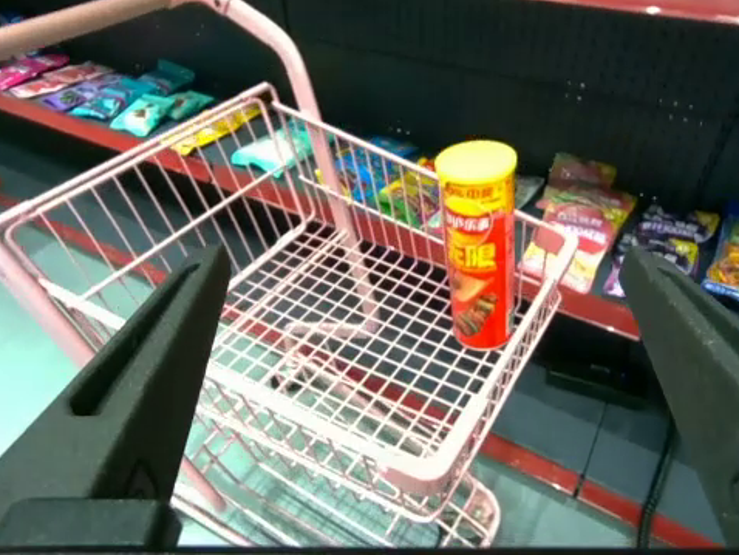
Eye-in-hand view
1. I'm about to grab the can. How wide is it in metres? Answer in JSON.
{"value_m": 0.060}
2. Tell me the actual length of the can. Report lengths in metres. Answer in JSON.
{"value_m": 0.211}
